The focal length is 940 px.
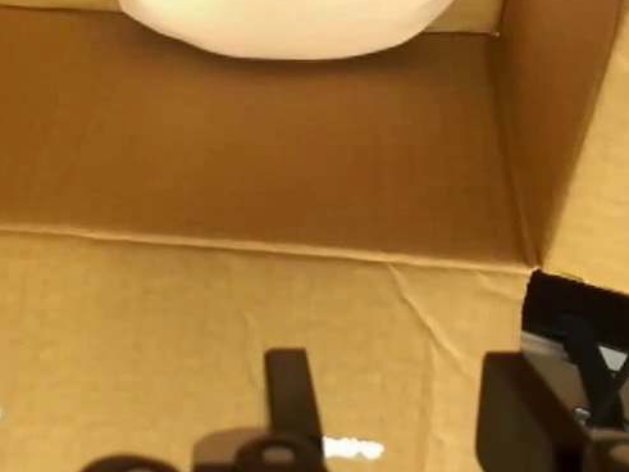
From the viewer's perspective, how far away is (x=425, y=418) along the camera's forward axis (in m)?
0.375

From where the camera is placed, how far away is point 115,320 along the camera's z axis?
1.207 ft

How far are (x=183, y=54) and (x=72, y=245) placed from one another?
141 millimetres

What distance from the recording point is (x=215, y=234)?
37.6 cm

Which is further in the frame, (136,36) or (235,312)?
(136,36)

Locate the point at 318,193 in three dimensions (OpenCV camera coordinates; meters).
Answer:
(0.001, -0.018, 0.401)

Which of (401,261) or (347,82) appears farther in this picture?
(347,82)

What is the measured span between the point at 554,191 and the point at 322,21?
144mm

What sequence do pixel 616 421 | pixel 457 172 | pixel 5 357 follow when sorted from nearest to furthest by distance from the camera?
pixel 5 357, pixel 457 172, pixel 616 421

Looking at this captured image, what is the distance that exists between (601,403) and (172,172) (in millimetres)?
927

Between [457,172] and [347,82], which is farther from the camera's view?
[347,82]

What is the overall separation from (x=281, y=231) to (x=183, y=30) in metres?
0.125

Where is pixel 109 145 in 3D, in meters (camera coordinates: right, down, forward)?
(-0.091, -0.040, 0.413)

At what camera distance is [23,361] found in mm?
364

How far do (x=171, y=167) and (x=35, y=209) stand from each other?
6.1 cm

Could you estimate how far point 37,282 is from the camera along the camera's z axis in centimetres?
36.9

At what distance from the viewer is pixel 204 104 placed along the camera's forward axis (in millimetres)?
442

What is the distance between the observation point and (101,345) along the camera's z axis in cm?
36.6

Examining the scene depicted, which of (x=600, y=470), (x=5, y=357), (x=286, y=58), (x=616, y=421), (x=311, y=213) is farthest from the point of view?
(x=616, y=421)

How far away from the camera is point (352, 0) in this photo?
1.429 ft

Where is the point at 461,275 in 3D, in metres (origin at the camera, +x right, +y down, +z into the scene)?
(0.058, 0.016, 0.379)

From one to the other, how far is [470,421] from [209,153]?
15.9 cm

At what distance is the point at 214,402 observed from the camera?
36.6cm
